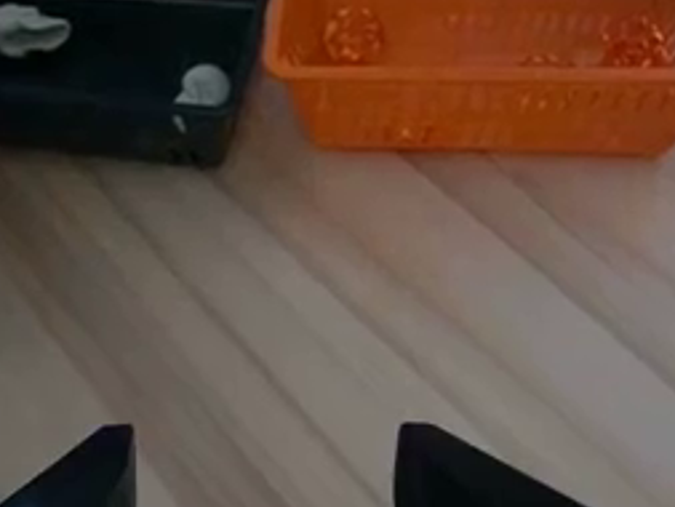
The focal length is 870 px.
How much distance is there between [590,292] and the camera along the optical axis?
31.1 centimetres

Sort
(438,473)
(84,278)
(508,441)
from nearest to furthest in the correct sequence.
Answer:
(438,473) < (508,441) < (84,278)

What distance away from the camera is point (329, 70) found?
0.287 metres

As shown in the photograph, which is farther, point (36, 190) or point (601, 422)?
point (36, 190)

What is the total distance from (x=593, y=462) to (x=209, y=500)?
0.120 m

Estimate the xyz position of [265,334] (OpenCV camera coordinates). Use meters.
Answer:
(-0.026, 0.028, 0.302)

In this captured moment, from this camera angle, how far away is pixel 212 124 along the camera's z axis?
0.983ft

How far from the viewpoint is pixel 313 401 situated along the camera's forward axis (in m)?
0.290

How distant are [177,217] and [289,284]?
5.2 centimetres

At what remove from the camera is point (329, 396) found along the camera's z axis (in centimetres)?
29.1

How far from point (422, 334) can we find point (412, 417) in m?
0.030

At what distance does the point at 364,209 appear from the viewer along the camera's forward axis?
0.327 meters

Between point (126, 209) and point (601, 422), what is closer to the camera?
point (601, 422)

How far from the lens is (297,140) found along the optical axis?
342mm

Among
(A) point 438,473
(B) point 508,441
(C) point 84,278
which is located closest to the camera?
(A) point 438,473

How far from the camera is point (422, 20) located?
1.205 feet

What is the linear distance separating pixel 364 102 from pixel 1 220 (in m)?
0.146

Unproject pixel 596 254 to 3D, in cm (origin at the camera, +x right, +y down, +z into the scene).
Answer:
(8.6, 0.1, 31.7)

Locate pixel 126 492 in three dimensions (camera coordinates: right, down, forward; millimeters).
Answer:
(-22, 25, 88)

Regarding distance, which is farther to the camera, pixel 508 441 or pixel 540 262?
pixel 540 262

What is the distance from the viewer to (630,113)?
30.5 centimetres

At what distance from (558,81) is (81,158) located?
177 mm

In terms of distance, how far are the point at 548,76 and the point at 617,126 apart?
43mm
